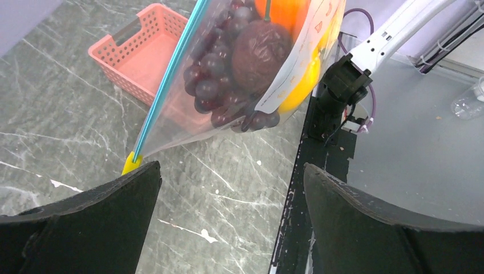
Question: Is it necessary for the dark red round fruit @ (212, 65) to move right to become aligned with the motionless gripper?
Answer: yes

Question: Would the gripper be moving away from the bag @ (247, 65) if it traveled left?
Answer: yes

